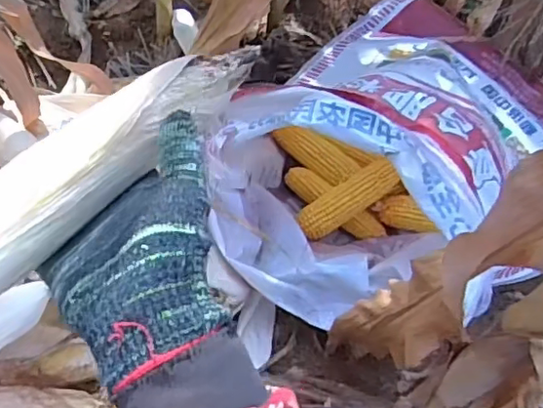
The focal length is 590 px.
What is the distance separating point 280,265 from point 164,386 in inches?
21.90

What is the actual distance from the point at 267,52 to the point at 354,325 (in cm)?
61.8

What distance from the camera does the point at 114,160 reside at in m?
0.344

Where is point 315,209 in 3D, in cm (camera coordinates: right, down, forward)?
(6.1, 0.4, 91.2)

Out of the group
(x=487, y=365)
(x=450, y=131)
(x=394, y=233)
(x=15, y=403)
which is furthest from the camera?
(x=394, y=233)

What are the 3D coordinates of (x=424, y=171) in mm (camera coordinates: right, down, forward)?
(163, -39, 677)

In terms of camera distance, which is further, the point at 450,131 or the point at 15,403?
the point at 450,131

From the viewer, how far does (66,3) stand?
3.711 ft

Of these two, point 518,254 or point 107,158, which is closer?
point 107,158

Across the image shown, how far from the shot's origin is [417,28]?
128.6 cm

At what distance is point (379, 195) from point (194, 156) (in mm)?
635

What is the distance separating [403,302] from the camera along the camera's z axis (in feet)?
2.038

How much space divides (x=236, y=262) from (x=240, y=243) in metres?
0.035

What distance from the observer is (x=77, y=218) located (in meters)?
0.337

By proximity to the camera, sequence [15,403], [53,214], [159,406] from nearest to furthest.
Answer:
[159,406]
[53,214]
[15,403]

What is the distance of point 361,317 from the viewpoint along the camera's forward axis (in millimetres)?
713

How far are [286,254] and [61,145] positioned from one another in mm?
528

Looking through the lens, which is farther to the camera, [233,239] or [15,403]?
[233,239]

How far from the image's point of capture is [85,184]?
1.093 feet

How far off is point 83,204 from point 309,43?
95.8 centimetres

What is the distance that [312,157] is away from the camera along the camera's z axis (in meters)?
0.995

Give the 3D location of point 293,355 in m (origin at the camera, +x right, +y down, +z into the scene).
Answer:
(0.025, 0.208, 0.865)

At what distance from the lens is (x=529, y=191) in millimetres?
387
